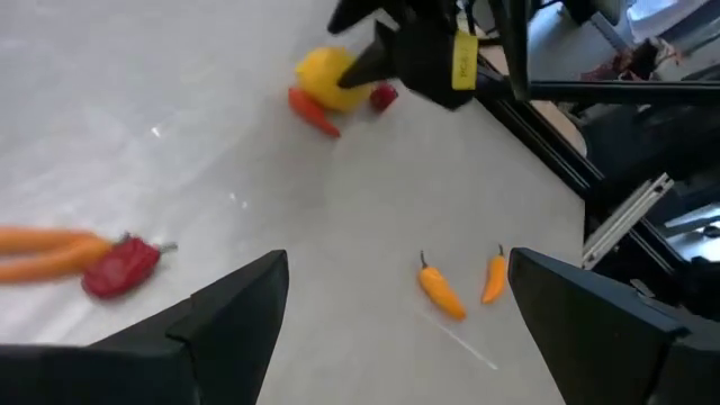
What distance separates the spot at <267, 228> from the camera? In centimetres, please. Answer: 26.0 centimetres
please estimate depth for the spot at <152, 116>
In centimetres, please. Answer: 25.2 centimetres
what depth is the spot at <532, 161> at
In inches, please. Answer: 19.5 inches
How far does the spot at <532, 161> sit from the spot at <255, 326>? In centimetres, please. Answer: 49.2 centimetres
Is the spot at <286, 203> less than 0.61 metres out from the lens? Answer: yes
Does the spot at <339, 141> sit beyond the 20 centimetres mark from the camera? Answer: yes
